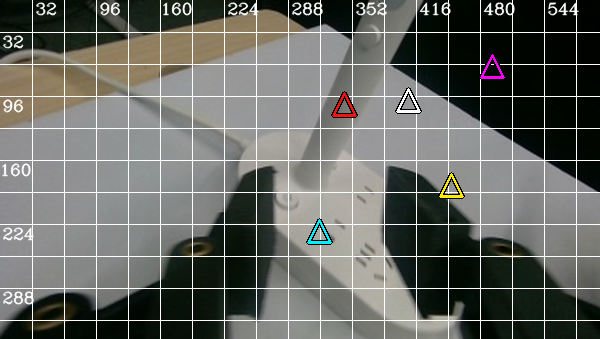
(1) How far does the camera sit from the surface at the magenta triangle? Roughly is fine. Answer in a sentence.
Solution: Seen from the camera, the surface at the magenta triangle lies at a depth of 571 mm.
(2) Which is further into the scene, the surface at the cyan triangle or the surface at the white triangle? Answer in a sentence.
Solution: In terms of distance to the camera, between the surface at the cyan triangle and the surface at the white triangle the larger belongs to the surface at the white triangle.
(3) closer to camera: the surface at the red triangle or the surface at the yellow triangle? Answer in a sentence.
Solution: Of the surface at the red triangle and the surface at the yellow triangle, the camera is closer to the surface at the red triangle.
